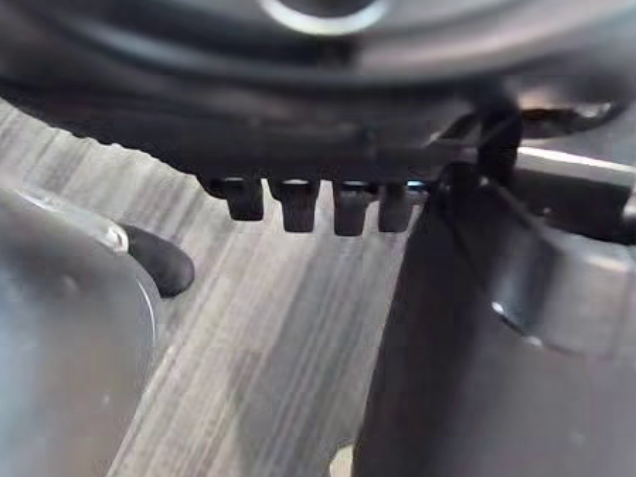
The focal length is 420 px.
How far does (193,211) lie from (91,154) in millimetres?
136

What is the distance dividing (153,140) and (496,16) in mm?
52

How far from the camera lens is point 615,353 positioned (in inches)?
1.66

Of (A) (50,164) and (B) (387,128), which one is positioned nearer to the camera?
(B) (387,128)

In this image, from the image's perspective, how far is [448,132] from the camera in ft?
0.199

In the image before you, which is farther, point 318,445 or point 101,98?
point 318,445

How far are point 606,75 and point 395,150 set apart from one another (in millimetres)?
29

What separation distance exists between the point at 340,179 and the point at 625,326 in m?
0.054

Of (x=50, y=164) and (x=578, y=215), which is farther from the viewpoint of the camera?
(x=50, y=164)

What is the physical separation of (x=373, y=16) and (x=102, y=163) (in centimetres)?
56.6

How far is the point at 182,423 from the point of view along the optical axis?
52.7 centimetres

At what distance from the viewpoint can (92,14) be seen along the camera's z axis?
4.8cm

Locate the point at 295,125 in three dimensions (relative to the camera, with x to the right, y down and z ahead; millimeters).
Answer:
(-3, -16, 60)

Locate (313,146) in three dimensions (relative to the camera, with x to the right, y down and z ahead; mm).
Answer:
(-1, -15, 68)

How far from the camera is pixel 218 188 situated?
103 mm

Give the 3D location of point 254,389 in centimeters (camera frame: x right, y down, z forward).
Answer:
(-8.4, 20.1, 55.5)

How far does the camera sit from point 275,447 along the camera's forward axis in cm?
55.3

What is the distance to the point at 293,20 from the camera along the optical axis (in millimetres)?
48

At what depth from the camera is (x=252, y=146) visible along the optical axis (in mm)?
69

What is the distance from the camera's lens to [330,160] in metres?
0.074

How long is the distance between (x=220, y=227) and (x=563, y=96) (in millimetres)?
542
